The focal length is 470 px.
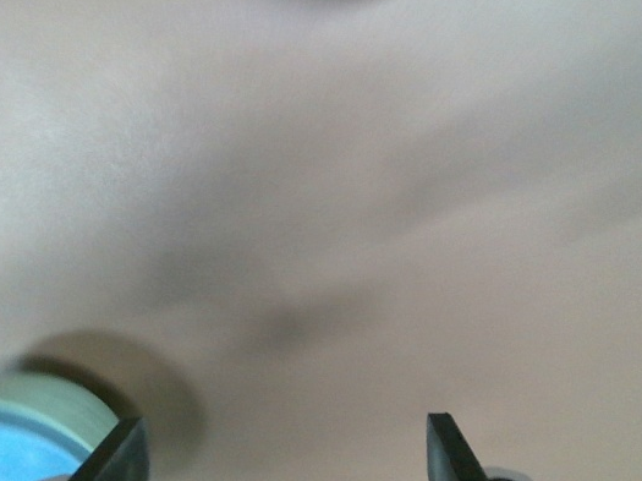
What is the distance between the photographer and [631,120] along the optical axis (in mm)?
219

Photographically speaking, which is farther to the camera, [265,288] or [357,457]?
[357,457]

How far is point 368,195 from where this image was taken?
247 mm

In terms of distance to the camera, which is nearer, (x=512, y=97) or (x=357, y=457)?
(x=512, y=97)

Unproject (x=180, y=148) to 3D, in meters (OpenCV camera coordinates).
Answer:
(-0.073, -0.047, 0.246)

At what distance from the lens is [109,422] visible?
0.302m

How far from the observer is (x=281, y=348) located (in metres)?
0.292

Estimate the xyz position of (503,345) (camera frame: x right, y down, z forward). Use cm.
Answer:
(10.7, 6.2, 27.7)

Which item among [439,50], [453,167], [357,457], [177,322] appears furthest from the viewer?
[357,457]

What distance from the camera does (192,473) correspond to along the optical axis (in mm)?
347

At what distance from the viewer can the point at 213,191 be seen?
0.832 feet

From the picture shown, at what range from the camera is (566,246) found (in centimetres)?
24.8

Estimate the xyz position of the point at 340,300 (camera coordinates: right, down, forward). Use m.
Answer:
(0.011, 0.035, 0.274)

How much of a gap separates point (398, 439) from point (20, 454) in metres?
0.224

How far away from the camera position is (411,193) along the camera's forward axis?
0.802ft

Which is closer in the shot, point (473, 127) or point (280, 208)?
point (473, 127)

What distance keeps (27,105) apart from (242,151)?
0.373 ft

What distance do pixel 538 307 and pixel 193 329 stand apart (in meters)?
0.204

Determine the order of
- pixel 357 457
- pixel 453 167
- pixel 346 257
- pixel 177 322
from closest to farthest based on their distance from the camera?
pixel 453 167
pixel 346 257
pixel 177 322
pixel 357 457

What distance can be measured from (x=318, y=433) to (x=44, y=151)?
0.241 metres

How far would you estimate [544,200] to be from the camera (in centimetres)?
23.9

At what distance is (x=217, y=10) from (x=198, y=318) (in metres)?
0.171

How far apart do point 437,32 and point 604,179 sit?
0.109m
